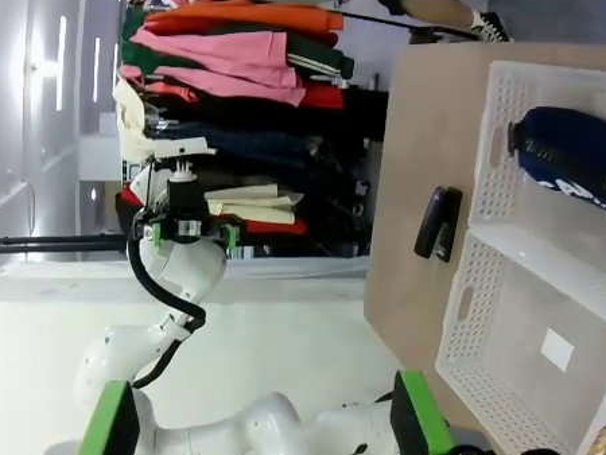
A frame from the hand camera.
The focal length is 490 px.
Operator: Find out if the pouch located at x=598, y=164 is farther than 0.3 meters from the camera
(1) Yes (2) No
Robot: 1
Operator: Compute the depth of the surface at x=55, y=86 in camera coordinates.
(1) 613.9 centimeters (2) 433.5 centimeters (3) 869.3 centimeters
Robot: 2
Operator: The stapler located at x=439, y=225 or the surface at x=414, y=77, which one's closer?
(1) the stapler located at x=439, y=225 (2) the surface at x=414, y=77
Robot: 1
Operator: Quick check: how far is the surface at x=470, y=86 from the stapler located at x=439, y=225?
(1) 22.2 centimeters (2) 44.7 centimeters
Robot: 1
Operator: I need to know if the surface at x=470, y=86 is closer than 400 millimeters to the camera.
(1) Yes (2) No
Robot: 2
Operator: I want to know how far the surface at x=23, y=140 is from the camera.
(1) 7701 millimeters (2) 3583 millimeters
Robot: 2
